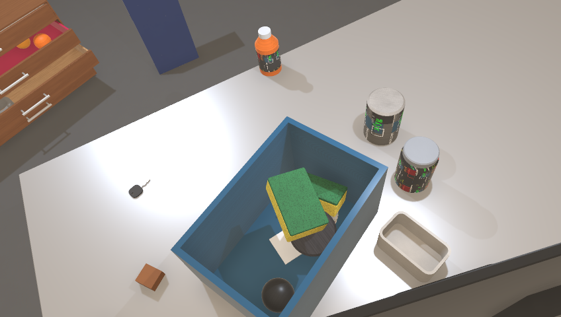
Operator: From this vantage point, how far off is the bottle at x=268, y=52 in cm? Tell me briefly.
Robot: Approximately 93.2 cm.
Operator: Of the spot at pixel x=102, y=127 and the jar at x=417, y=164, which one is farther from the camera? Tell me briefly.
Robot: It would be the spot at pixel x=102, y=127.
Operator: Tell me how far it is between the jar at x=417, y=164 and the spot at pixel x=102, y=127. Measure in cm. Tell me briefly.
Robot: Just about 169.8 cm.
